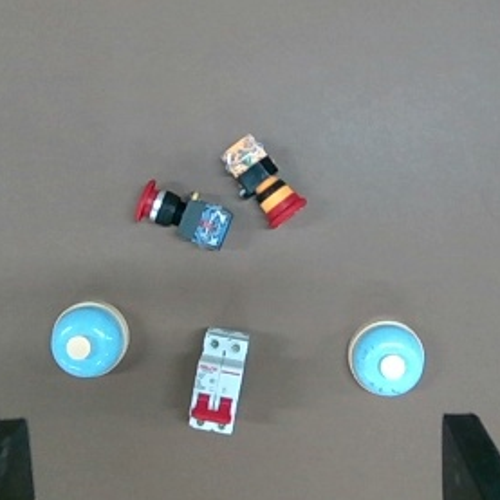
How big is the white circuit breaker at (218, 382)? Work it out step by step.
Physical span ≈ 7.9 cm
Edges: (210, 429), (229, 328)
Span in the image = √((229 - 210)² + (429 - 328)²) = 103 px
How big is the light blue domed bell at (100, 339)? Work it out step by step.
Physical span ≈ 6.2 cm
Edges: (51, 339), (129, 339)
Span in the image = 129 - 51 = 78 px
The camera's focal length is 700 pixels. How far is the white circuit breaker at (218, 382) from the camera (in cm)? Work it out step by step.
Depth = focal length · physical span / span in the image = 700 · 7.9 / 103 = 53.7 cm
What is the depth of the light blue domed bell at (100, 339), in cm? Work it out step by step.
Depth = focal length · physical span / span in the image = 700 · 6.2 / 78 = 55.6 cm
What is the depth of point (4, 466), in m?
0.135
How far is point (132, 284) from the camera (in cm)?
60.8
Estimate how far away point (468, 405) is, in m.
0.608
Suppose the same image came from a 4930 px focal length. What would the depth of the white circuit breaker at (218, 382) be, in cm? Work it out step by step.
Depth = focal length · physical span / span in the image = 4930 · 7.9 / 103 = 378.1 cm
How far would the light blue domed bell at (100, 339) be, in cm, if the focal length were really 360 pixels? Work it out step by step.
Depth = focal length · physical span / span in the image = 360 · 6.2 / 78 = 28.6 cm
